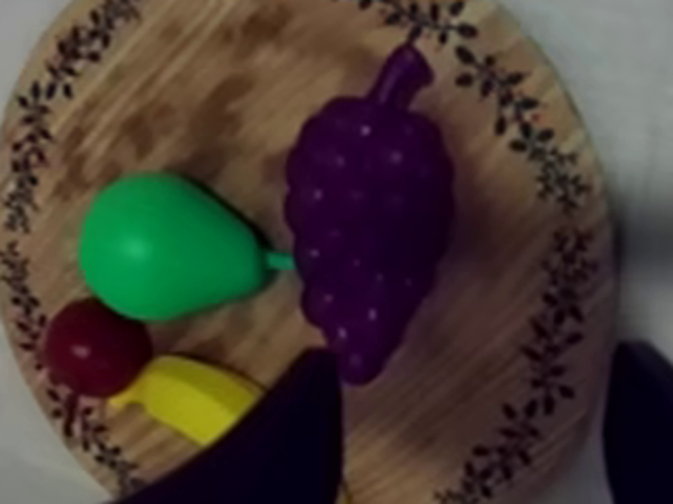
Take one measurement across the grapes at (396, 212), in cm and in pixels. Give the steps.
True size: about 6.5 cm
Opposite edges: (292, 232), (454, 201)
Size in the image = sqrt((454 - 292)^2 + (232 - 201)^2) = 165 px
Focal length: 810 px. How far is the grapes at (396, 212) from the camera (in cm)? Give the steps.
Depth = focal length * true size / size in the image = 810 * 6.5 / 165 = 31.9 cm
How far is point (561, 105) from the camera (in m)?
0.33
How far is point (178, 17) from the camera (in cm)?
36.1
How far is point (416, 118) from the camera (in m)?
0.31
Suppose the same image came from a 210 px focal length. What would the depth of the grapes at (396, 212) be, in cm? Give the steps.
Depth = focal length * true size / size in the image = 210 * 6.5 / 165 = 8.3 cm
